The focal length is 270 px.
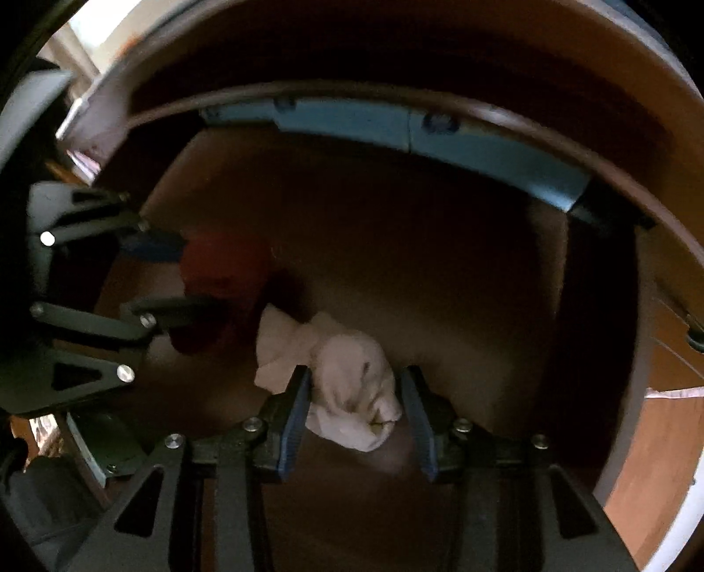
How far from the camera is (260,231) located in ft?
0.58

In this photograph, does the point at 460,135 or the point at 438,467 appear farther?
the point at 460,135

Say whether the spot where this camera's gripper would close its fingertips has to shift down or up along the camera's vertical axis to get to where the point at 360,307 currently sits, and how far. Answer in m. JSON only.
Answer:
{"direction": "up", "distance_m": 0.033}

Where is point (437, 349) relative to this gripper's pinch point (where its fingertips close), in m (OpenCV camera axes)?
(0.045, -0.010, 0.015)

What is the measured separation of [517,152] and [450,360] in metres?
0.14

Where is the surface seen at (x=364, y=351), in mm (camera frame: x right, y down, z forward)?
(4, 23, 124)

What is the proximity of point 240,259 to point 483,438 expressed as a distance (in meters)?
0.12

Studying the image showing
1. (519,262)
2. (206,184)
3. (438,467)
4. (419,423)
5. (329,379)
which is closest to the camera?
(438,467)

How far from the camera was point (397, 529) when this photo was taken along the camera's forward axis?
0.390 feet

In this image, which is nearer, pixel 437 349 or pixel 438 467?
pixel 438 467

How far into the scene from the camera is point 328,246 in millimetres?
167

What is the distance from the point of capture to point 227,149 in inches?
8.14

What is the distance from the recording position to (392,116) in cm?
15.3

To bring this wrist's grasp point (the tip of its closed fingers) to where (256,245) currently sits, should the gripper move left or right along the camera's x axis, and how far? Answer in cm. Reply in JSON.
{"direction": "left", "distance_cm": 5.1}

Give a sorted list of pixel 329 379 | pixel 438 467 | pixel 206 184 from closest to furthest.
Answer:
1. pixel 438 467
2. pixel 329 379
3. pixel 206 184

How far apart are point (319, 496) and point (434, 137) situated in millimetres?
244

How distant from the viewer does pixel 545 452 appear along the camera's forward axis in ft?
0.20

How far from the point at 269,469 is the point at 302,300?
107 mm

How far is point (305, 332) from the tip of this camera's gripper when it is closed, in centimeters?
3.6

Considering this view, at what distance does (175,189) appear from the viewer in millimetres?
203

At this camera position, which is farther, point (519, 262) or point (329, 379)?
point (519, 262)

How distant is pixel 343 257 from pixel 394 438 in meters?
0.11

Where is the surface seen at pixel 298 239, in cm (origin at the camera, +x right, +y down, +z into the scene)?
(-3.8, -4.1, 17.1)

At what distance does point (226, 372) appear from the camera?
0.15m

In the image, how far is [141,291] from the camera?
0.18m

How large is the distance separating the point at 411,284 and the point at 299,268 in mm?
70

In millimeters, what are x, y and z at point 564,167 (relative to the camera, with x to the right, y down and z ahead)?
(130, -84, 114)
